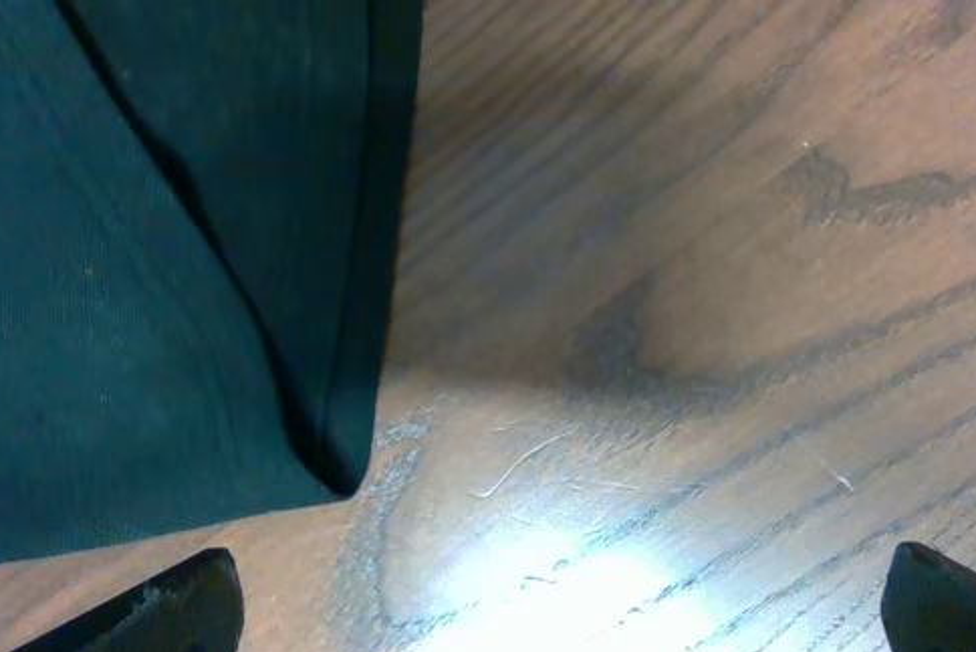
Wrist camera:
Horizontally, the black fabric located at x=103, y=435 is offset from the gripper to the left.
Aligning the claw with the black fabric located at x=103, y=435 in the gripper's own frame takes 129 millimeters to the left and 24 millimeters down.
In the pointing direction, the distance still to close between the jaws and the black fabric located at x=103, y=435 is 86 millimeters.
